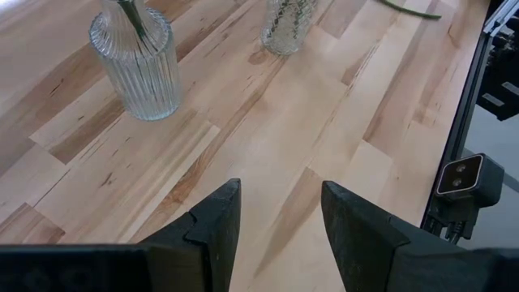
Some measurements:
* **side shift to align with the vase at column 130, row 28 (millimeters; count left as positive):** +100
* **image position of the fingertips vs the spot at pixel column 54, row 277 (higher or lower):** higher
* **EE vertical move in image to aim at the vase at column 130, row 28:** up
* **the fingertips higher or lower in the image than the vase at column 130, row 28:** lower
